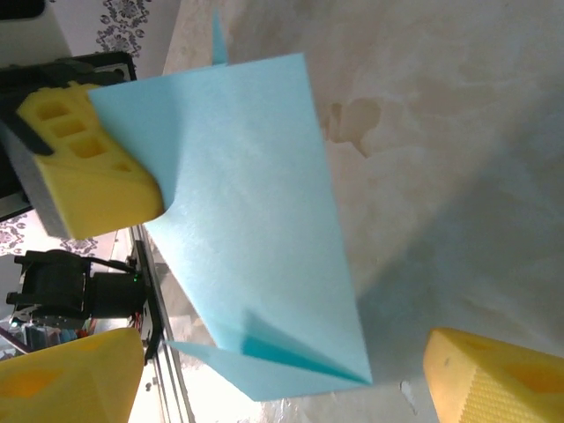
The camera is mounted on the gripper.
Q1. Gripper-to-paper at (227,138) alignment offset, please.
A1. Left by 0.6 inches; up by 2.0 inches.

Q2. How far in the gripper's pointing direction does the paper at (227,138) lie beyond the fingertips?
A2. 0.7 inches.

